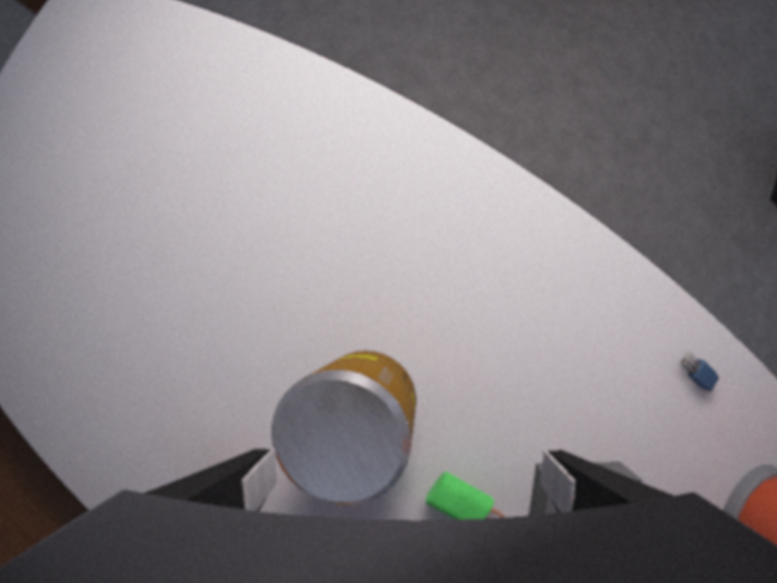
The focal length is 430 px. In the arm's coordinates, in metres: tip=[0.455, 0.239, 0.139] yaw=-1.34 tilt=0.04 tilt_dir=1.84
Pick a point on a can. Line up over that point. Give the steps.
Can: at (347, 429)
Spot straight below the gripper: (419, 389)
Error right in the image ~ -0.033 m
Error up in the image ~ 0.000 m
Image right, in the arm's axes = (cos(yaw), sin(yaw)) = (cos(-1.34), sin(-1.34)) = (0.229, -0.973)
Image up, in the arm's axes = (-sin(yaw), cos(yaw)) = (0.973, 0.229)
Move = error right * image right + error up * image up = -0.033 * (0.229, -0.973) + 0.000 * (0.973, 0.229) = (-0.008, 0.032) m
Goal = tip + move = (0.455, 0.239) + (-0.008, 0.032) = (0.447, 0.271) m
Length of the move = sqrt((-0.008)**2 + 0.032**2) = 0.033 m
Already lined up (within 0.02 m)? 0.033 >= 0.02, so no
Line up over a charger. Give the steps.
Charger: at (460, 499)
Spot straight below the gripper: (419, 389)
Error right in the image ~ 0.031 m
Error up in the image ~ -0.080 m
Image right, in the arm's axes = (cos(yaw), sin(yaw)) = (cos(-1.34), sin(-1.34)) = (0.229, -0.973)
Image up, in the arm's axes = (-sin(yaw), cos(yaw)) = (0.973, 0.229)
Move = error right * image right + error up * image up = 0.031 * (0.229, -0.973) + (-0.080) * (0.973, 0.229) = (-0.071, -0.048) m
Goal = tip + move = (0.455, 0.239) + (-0.071, -0.048) = (0.384, 0.191) m
Length of the move = sqrt((-0.071)**2 + (-0.048)**2) = 0.086 m
Already lined up (within 0.02 m)? 0.086 >= 0.02, so no
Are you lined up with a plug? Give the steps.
Plug: at (700, 371)
Spot straight below the gripper: (419, 389)
Error right in the image ~ 0.231 m
Error up in the image ~ 0.012 m
Image right, in the arm's axes = (cos(yaw), sin(yaw)) = (cos(-1.34), sin(-1.34)) = (0.229, -0.973)
Image up, in the arm's axes = (-sin(yaw), cos(yaw)) = (0.973, 0.229)
Move = error right * image right + error up * image up = 0.231 * (0.229, -0.973) + 0.012 * (0.973, 0.229) = (0.065, -0.222) m
Goal = tip + move = (0.455, 0.239) + (0.065, -0.222) = (0.520, 0.017) m
Length of the move = sqrt(0.065**2 + (-0.222)**2) = 0.231 m
Lined up (within 0.02 m)? 0.231 >= 0.02, so no
